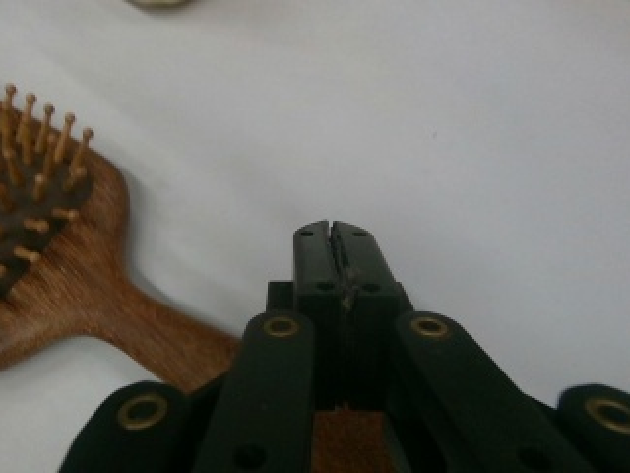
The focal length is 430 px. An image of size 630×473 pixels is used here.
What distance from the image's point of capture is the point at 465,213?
0.538 ft

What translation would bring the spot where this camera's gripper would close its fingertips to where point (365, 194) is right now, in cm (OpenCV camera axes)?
(1.7, -2.2, 4.9)

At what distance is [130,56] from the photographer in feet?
0.58

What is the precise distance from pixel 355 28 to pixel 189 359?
170 mm

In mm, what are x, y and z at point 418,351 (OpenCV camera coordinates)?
(16, 18, 66)

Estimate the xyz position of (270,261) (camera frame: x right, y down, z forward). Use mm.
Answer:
(-15, 8, 145)

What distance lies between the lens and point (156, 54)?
0.18 m

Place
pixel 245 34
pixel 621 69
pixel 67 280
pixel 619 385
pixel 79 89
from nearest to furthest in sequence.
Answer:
pixel 67 280 → pixel 619 385 → pixel 79 89 → pixel 245 34 → pixel 621 69

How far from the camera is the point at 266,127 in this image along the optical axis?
0.555 feet

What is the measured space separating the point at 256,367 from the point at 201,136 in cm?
12.2

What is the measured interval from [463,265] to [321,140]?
0.07 m

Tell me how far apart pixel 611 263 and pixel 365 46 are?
133 millimetres

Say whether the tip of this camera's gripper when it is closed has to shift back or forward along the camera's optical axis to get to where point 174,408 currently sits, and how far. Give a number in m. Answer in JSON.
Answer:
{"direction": "back", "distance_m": 0.056}

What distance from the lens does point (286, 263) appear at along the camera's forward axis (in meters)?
0.15

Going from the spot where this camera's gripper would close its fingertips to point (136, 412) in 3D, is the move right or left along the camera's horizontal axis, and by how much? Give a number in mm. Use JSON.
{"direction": "left", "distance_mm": 25}

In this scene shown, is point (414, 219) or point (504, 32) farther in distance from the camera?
point (504, 32)

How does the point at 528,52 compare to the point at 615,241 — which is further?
the point at 528,52

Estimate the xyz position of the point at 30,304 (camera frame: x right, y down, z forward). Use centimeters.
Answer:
(-6.7, 1.6, 9.7)

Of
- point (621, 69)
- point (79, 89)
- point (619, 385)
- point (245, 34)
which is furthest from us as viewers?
point (621, 69)

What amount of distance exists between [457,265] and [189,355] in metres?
0.10

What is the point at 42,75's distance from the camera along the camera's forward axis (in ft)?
0.54

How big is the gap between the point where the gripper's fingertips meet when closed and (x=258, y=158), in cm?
6.6

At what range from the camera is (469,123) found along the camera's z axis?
184mm

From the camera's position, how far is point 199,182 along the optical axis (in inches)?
6.08

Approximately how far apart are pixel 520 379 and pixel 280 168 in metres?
0.11

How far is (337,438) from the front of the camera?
0.298 ft

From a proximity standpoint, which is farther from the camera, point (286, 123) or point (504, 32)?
point (504, 32)
